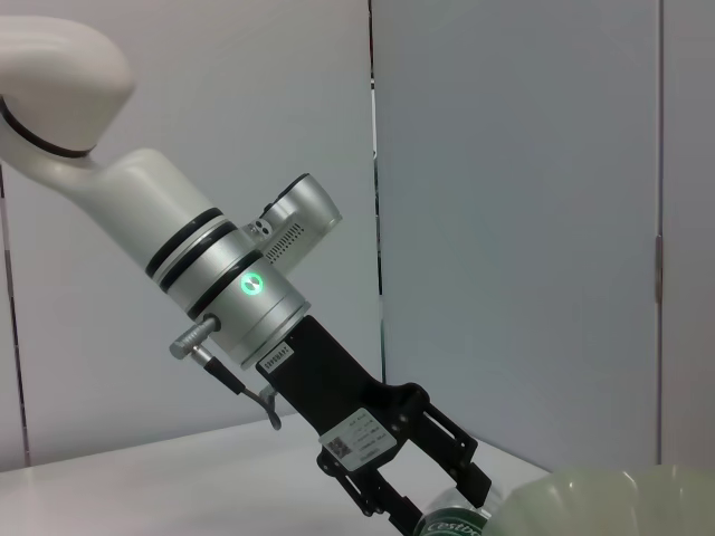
In this image, the depth of the spot at pixel (597, 398) is roughly 21.4 in.
In this image, the depth of the spot at pixel (646, 175) is roughly 19.0 in.
In this image, the depth of the spot at pixel (401, 32) is roughly 29.2 in.
In this image, the depth of the spot at pixel (664, 78) is roughly 18.2 in.
In this image, the depth of the spot at pixel (121, 411) is roughly 28.2 in.
In this image, the depth of the spot at pixel (85, 199) is roughly 13.5 in.
